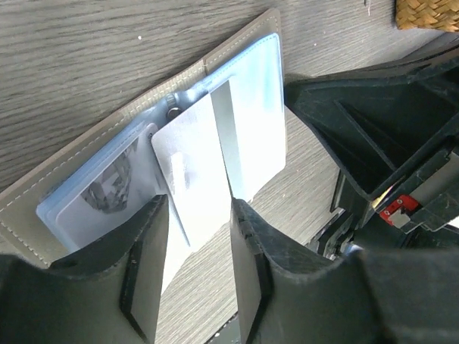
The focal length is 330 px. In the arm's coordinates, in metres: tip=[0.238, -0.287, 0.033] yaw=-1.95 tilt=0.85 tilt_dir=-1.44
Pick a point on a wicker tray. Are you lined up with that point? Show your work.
Wicker tray: pixel (449, 6)
Spot straight below the gripper: (177, 192)
Offset right in the picture ≈ 0.250 m
Offset up in the picture ≈ 0.075 m
Picture right, in the arm's axes = (cos(yaw), sin(yaw)) = (cos(-1.95), sin(-1.95)) = (-0.370, -0.929)
Picture up, in the arm's axes = (-sin(yaw), cos(yaw)) = (0.929, -0.370)
Move = offset right · picture right + offset up · picture up = 0.250 · (-0.370, -0.929) + 0.075 · (0.929, -0.370) = (-0.023, -0.260) m
Target = tip + move = (0.238, -0.287) + (-0.023, -0.260) = (0.215, -0.547) m
Length of the move = √((-0.023)² + (-0.260)²) = 0.261 m
Lined up (within 0.02 m)? 0.261 ≥ 0.02, so no
